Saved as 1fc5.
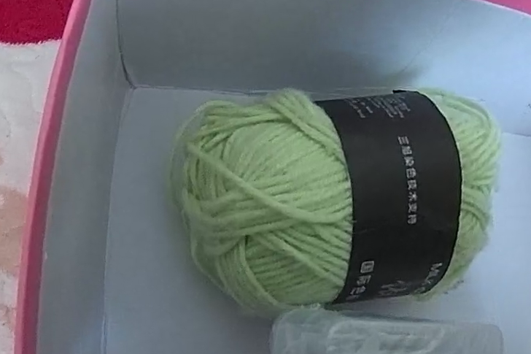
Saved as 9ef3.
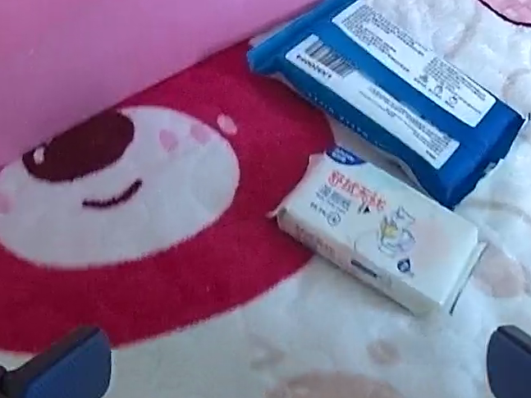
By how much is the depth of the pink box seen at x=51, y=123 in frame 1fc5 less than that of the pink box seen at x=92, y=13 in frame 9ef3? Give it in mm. 114 millimetres.
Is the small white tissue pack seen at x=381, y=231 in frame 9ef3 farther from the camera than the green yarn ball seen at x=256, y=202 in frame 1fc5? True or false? True.
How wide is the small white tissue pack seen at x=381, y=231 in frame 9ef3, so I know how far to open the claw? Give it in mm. Approximately 47 millimetres.
